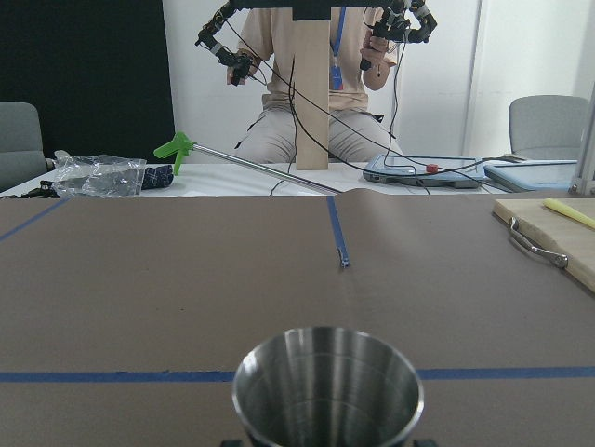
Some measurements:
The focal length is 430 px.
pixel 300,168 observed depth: 125 cm
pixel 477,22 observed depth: 235 cm
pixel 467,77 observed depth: 246 cm
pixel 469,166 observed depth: 111 cm
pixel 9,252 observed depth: 48 cm
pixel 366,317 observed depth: 35 cm
